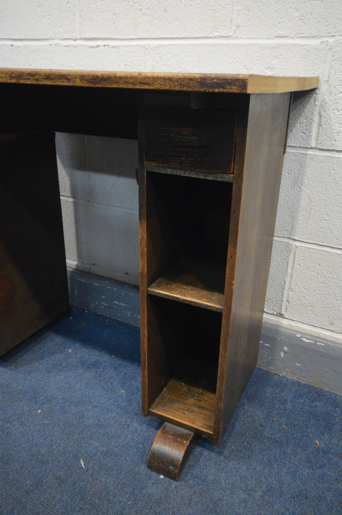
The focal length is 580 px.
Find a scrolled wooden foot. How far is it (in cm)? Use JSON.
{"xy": [171, 450], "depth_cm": 122.2}
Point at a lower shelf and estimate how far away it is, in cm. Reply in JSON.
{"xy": [189, 398], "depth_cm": 132.7}
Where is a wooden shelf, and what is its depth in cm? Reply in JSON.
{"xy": [190, 173], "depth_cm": 104.3}
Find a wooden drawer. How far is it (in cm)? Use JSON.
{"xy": [191, 138], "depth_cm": 101.8}
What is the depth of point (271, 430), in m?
1.337
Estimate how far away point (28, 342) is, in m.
1.628
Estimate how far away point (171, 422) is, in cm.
126.4
